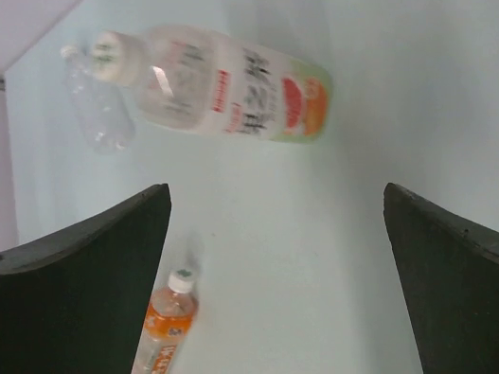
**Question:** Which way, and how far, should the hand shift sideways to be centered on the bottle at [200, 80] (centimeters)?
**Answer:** Left: 4.8 cm.

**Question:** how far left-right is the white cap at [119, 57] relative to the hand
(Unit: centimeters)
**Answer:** Left: 8.7 cm.

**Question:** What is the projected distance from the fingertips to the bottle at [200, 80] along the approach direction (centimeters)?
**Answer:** 10.0 cm.

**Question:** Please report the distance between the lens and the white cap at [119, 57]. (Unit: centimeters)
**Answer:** 20.5 cm.

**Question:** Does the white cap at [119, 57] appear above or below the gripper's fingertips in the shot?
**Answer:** Above.

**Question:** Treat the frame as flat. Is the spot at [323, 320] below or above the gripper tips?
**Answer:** Below.

